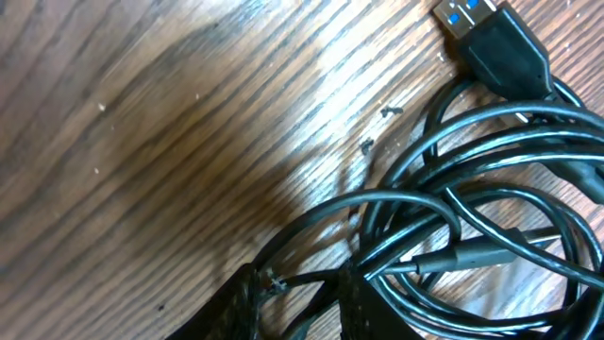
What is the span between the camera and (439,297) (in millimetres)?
139

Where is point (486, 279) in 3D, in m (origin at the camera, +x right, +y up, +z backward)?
(0.085, -0.051, -0.142)

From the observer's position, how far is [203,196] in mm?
101

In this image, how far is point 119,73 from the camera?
8.4 centimetres

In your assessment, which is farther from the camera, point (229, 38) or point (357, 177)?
point (357, 177)

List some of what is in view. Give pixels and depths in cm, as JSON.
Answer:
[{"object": "blue-cored USB plug", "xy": [495, 42], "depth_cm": 9.1}]

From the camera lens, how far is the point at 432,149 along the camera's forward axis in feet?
0.335

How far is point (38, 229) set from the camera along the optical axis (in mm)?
95

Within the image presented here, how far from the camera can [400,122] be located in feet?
0.346

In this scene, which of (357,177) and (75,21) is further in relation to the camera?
(357,177)

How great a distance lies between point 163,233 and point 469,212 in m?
0.101

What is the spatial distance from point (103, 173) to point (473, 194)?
0.404 ft

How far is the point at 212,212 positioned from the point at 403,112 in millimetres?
73

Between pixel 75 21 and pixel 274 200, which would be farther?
pixel 274 200

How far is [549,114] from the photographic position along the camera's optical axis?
0.094m

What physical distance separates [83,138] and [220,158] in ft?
0.128

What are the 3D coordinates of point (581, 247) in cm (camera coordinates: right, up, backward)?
(11.5, -3.2, -12.5)

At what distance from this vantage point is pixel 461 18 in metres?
0.093
